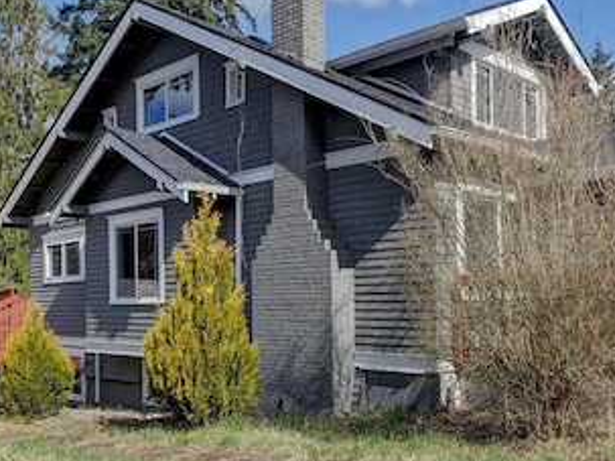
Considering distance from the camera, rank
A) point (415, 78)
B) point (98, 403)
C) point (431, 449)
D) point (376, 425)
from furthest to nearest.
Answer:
1. point (98, 403)
2. point (415, 78)
3. point (376, 425)
4. point (431, 449)

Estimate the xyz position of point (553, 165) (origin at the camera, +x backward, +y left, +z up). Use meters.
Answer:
(-8.10, -2.52, 0.66)

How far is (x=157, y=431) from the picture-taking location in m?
10.9

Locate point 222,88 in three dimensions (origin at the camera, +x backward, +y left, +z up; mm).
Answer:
(-14061, 1557, 2570)

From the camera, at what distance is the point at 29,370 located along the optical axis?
44.5ft

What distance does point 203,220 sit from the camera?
11.0 metres

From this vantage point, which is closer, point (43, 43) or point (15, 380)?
point (15, 380)

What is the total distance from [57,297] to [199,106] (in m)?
6.33

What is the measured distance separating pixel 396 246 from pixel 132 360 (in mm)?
7096

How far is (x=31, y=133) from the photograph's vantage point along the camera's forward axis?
2902cm

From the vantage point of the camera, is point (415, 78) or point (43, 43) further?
point (43, 43)

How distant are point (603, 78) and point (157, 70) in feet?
30.6

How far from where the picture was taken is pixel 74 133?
17569 mm

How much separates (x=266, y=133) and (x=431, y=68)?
291cm

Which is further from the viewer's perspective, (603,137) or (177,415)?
(177,415)

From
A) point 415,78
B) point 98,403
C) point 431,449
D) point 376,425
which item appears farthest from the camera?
point 98,403

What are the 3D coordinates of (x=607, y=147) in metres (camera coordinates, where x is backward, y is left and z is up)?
(-8.41, -3.18, 0.88)

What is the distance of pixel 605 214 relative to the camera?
793 centimetres

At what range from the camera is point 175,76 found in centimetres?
1529

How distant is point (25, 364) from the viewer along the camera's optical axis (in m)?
13.6

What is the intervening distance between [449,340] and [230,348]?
3.35 metres

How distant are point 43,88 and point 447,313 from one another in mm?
24891

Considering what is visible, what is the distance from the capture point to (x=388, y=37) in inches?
546
